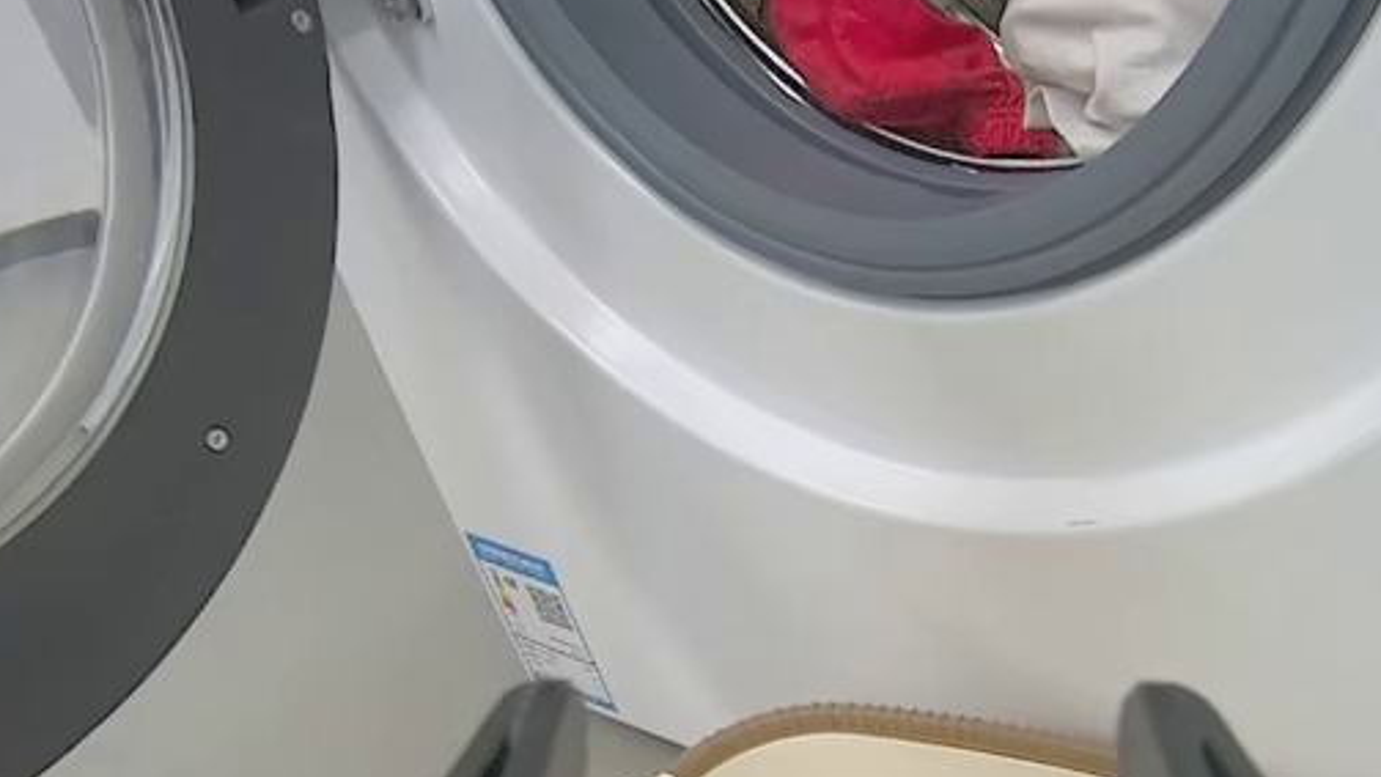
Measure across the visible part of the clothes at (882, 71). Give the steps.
Real size: about 5.1 cm
Opposite edges: (838, 114), (945, 12)
Apparent size = sqrt((945 - 838)^2 + (114 - 12)^2) = 148 px
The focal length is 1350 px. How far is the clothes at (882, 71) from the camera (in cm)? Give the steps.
Depth = focal length * real size / apparent size = 1350 * 5.1 / 148 = 46.5 cm
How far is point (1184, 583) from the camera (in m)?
0.416
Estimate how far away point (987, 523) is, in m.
0.454
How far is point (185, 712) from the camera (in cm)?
81.7
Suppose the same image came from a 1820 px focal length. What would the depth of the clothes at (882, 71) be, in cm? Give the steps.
Depth = focal length * real size / apparent size = 1820 * 5.1 / 148 = 62.7 cm
